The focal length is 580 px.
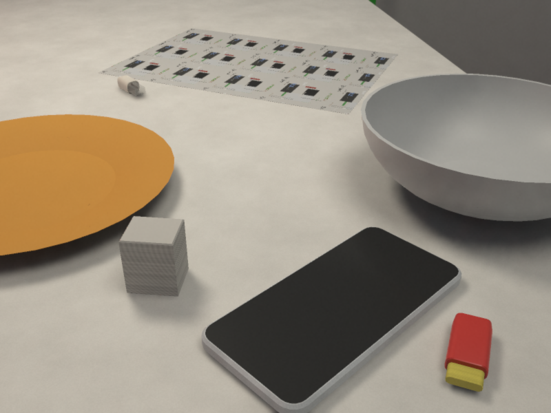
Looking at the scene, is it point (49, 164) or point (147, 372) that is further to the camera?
point (49, 164)

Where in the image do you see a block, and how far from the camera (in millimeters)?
(154, 255), 321 millimeters

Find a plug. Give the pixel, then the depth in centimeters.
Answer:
(130,85), 60.0 centimeters

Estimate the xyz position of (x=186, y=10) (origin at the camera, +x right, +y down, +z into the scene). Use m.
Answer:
(-0.140, -0.308, 0.918)

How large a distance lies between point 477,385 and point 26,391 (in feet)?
0.697

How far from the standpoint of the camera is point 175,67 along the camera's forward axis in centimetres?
68.3

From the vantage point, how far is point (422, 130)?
1.601ft

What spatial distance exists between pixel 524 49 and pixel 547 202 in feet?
8.049

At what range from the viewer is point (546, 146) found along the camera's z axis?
0.465 m

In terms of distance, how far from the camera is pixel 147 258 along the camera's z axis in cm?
32.2

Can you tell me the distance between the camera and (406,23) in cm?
259.6

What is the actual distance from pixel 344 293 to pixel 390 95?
210 millimetres

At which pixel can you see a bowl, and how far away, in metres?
(466, 140), 0.490 metres

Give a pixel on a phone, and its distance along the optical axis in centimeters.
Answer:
[328,318], 30.9 centimeters

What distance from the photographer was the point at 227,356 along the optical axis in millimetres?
285

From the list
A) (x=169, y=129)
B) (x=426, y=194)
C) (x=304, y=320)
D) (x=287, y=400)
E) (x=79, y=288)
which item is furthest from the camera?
(x=169, y=129)

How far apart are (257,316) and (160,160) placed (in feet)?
0.604

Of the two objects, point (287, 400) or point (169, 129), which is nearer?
point (287, 400)

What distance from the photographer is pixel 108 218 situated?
37.8 centimetres

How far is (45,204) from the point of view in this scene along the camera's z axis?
412 mm

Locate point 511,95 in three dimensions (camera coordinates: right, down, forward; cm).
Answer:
(19.7, -9.3, 48.9)
